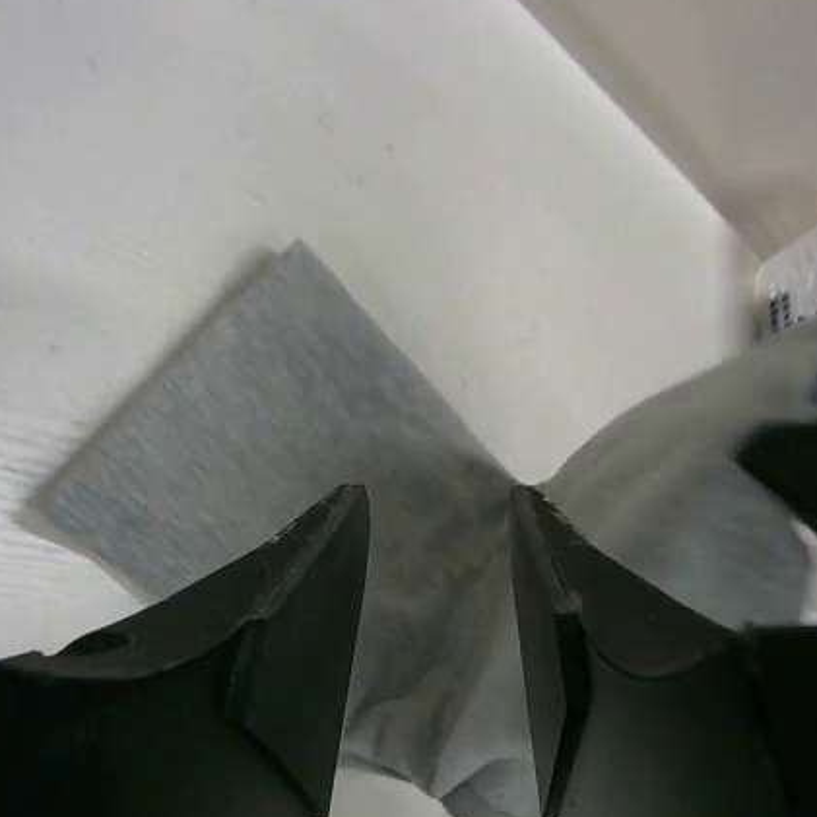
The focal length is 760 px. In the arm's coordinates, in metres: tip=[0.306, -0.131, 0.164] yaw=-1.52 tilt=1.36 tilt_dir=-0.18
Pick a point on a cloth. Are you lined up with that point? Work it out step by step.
Cloth: at (290, 398)
Where the gripper would land if lowered straight down: (101, 585)
Gap right in the picture: about 0.063 m
Gap up in the picture: about 0.085 m
Picture right, in the arm's axes = (cos(yaw), sin(yaw)) = (cos(-1.52), sin(-1.52)) = (0.051, -0.999)
Picture up, in the arm's axes = (-sin(yaw), cos(yaw)) = (0.999, 0.051)
Move = gap right * picture right + gap up * picture up = 0.063 * (0.051, -0.999) + 0.085 * (0.999, 0.051) = (0.088, -0.059) m
New position = tip + move = (0.306, -0.131) + (0.088, -0.059) = (0.394, -0.190) m
Length of the move = sqrt(0.088^2 + (-0.059)^2) = 0.106 m
Lined up (within 0.02 m)? 0.106 >= 0.02, so no
